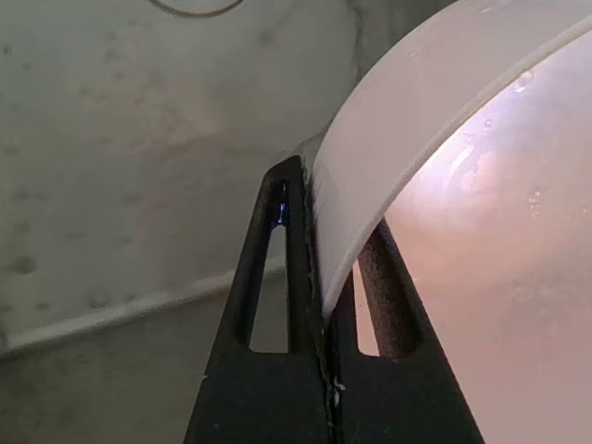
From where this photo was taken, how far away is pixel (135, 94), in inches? 17.2 inches
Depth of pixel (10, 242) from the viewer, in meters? 0.408 meters
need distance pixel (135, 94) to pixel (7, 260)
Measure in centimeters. 15.6 centimeters
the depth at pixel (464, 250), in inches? 7.2 inches
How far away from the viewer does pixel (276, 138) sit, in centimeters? 48.6 centimeters
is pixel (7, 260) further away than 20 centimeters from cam Yes
